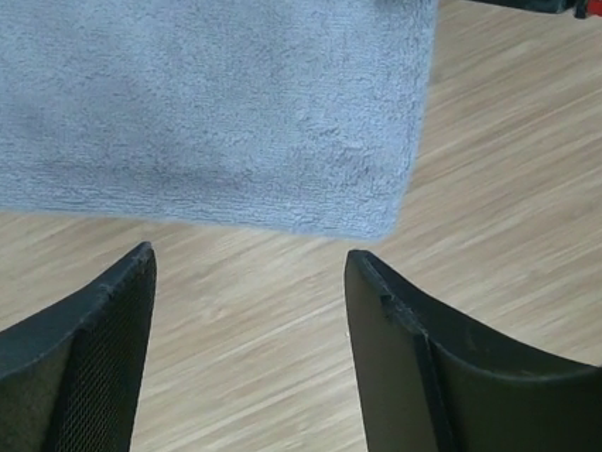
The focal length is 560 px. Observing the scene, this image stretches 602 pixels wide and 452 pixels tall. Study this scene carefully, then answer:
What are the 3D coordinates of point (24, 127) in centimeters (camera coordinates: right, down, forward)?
(-10.5, -3.7, 20.3)

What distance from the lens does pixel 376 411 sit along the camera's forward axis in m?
0.114

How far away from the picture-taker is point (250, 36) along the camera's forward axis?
0.207 meters

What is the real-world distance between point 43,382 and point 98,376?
25 mm

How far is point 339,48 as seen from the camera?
0.711 feet

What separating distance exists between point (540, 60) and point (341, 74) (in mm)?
88

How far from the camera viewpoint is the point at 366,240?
253 mm

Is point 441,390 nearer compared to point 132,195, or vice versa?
point 441,390

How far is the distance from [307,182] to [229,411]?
12.1 cm

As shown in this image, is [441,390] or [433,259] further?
[433,259]

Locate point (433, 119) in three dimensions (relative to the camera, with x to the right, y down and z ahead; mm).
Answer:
(56, -46, 237)

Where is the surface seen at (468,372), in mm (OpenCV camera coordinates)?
(20, 17, 68)

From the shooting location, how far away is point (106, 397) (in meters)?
0.099

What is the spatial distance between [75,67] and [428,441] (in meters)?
0.178

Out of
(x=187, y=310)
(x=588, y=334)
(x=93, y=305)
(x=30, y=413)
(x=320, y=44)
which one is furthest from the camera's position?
(x=588, y=334)

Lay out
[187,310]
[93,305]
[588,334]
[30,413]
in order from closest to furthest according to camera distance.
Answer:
1. [30,413]
2. [93,305]
3. [187,310]
4. [588,334]

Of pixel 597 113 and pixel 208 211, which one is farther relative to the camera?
pixel 597 113

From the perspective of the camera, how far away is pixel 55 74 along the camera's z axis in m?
0.196

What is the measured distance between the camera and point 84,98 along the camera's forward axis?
0.664 ft

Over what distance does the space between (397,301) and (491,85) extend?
163 millimetres

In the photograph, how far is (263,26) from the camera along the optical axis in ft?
0.678

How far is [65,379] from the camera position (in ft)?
0.256

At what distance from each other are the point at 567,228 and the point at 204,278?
174 millimetres
